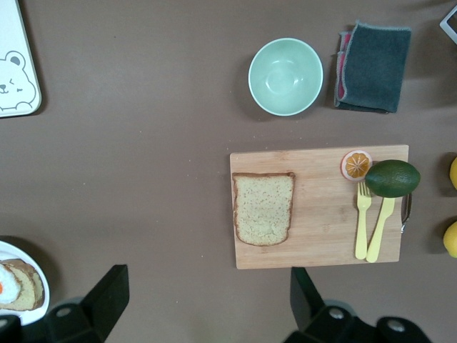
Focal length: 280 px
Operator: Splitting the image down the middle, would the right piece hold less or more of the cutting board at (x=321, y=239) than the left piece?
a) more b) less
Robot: a) more
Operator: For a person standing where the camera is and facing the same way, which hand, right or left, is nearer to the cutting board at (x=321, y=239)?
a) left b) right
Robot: b) right
